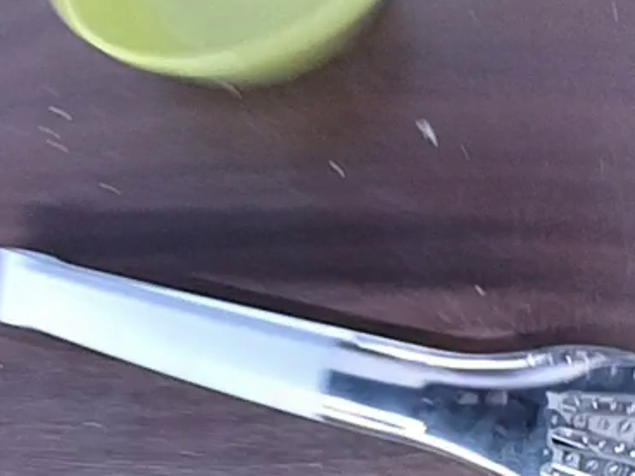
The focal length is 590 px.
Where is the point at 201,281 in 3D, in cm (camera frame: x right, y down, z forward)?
(-3.9, 1.4, 19.4)

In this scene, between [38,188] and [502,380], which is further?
[38,188]

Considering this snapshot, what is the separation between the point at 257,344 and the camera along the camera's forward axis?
0.180 m

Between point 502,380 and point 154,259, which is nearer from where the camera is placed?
point 502,380

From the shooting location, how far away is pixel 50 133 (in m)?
0.210

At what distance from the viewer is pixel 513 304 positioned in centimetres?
18.0

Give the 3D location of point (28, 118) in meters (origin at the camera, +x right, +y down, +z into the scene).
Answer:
(-0.115, -0.050, 0.213)

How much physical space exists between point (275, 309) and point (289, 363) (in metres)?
0.019

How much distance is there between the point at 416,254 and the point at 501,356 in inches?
1.67

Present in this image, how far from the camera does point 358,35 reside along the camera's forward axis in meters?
0.200

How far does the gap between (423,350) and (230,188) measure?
0.274 feet

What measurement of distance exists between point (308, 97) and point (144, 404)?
12.0 centimetres

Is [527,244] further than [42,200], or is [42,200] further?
[42,200]

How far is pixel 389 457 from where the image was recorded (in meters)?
0.178

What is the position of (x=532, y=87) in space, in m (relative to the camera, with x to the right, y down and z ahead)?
(0.073, -0.053, 0.189)

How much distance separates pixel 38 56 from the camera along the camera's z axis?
217 millimetres

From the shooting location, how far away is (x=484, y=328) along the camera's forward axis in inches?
7.08

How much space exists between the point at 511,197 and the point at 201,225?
0.104 m

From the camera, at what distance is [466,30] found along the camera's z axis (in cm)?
19.5

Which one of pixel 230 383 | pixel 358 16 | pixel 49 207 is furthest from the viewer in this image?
pixel 49 207

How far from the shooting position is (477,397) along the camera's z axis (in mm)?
166

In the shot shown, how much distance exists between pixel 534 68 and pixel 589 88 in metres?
0.021

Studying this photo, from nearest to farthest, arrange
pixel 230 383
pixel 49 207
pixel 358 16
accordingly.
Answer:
pixel 358 16 < pixel 230 383 < pixel 49 207
